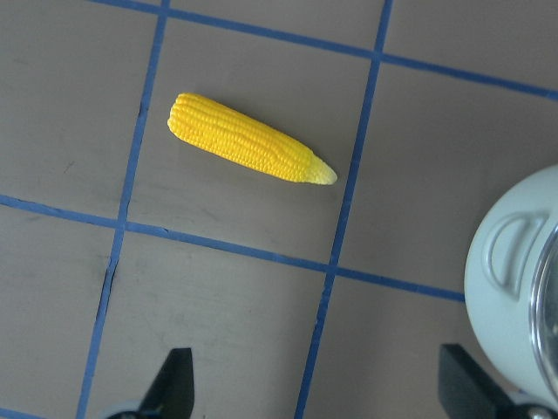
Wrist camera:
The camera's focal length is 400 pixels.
(1) What is the forward (approach-axis) distance from the jaw tips to the lid?
1. 54.8 centimeters
2. 15.1 centimeters
3. 23.2 centimeters
4. 35.6 centimeters
Solution: 2
(2) how far to strafe and how far to raise or lower to aim at the corn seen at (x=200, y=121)
1. 9.2 centimeters right; 12.0 centimeters down
2. 9.2 centimeters left; 12.0 centimeters down
3. 9.2 centimeters right; 12.0 centimeters up
4. 9.2 centimeters left; 12.0 centimeters up
Solution: 4
(3) What is the lateral distance, with direction, from the gripper tips to the lid?
1. 19.3 centimeters right
2. 19.3 centimeters left
Solution: 1
(4) With 47 centimeters more along my pointing direction, would I still be short of the corn?
1. No
2. Yes
Solution: 1
